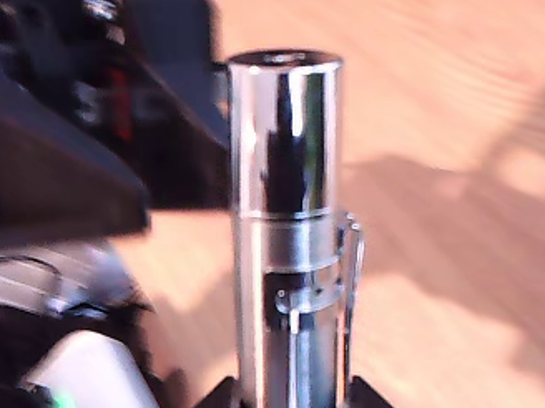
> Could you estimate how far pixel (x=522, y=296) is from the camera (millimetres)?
400 mm
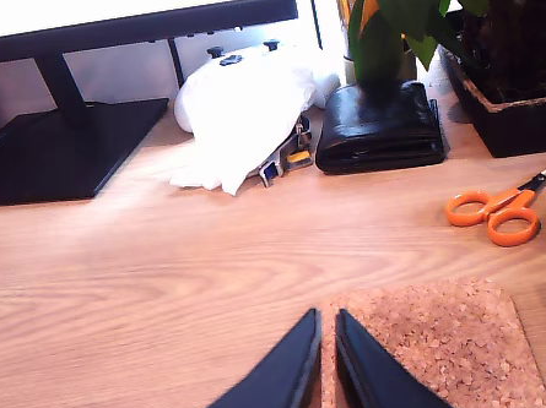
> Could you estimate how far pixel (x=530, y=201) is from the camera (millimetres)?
330 mm
